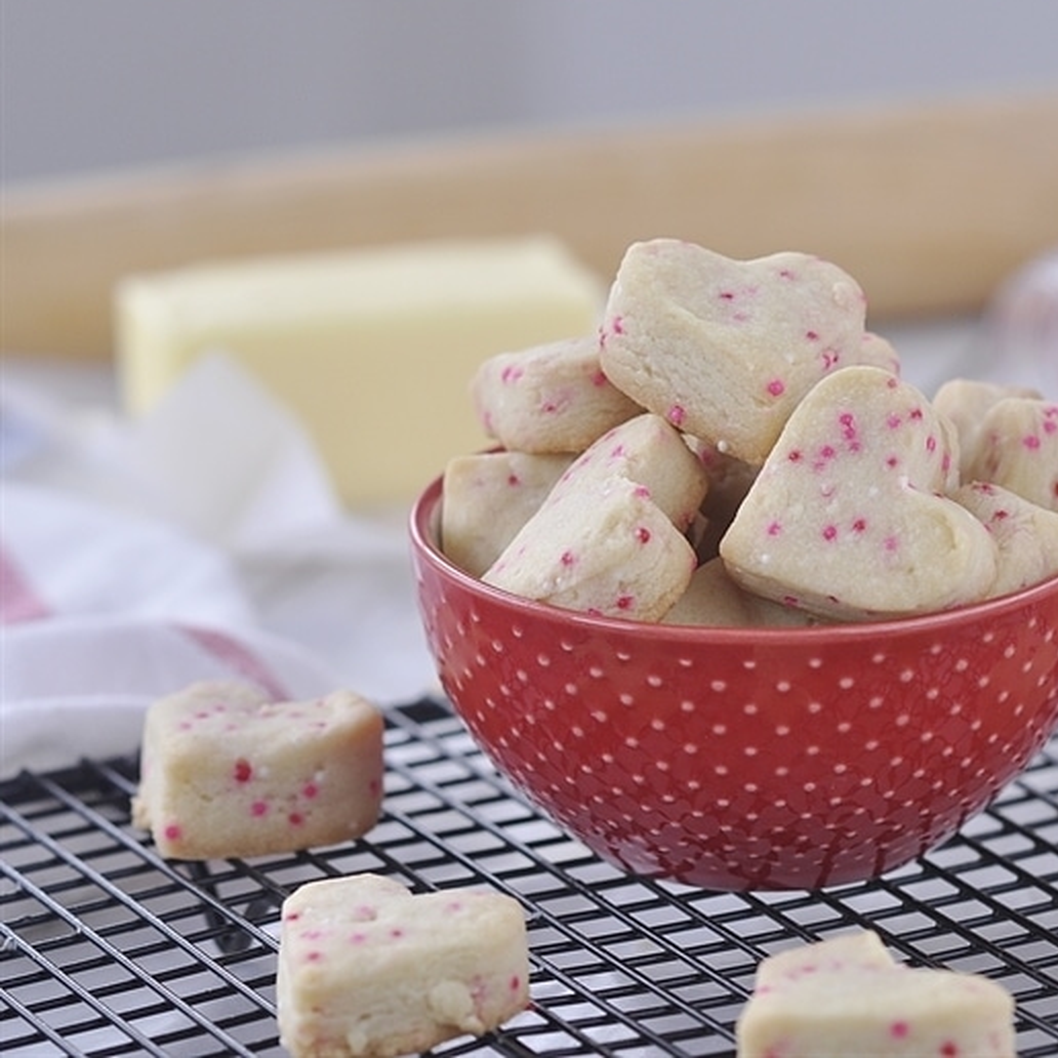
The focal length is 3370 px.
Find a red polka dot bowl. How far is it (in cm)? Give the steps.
Pixel: (761, 720)
Edge pixels: (460, 714), (1056, 726)
Size in the image = √((1056 - 460)² + (726 - 714)²) = 596 px
Physical size ≈ 9.3 cm
Distance from the camera = focal length × physical size / size in the image = 3370 × 9.3 / 596 = 52.6 cm
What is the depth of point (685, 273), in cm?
53.3
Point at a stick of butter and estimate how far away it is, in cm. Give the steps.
Pixel: (361, 341)
Edge pixels: (119, 353), (595, 324)
Size in the image = √((595 - 119)² + (353 - 324)²) = 477 px
Physical size ≈ 12.2 cm
Distance from the camera = focal length × physical size / size in the image = 3370 × 12.2 / 477 = 86.2 cm
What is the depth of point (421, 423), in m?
0.863
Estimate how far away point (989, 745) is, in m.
0.535
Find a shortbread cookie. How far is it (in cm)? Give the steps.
Pixel: (860, 509)
Edge pixels: (808, 394), (907, 614)
Size in the image = √((907 - 808)² + (614 - 394)²) = 241 px
Physical size ≈ 3.6 cm
Distance from the camera = focal length × physical size / size in the image = 3370 × 3.6 / 241 = 50.3 cm
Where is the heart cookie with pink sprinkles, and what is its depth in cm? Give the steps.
Pixel: (728, 339)
Edge pixels: (599, 337), (880, 345)
Size in the image = √((880 - 599)² + (345 - 337)²) = 281 px
Physical size ≈ 4.4 cm
Distance from the camera = focal length × physical size / size in the image = 3370 × 4.4 / 281 = 52.8 cm
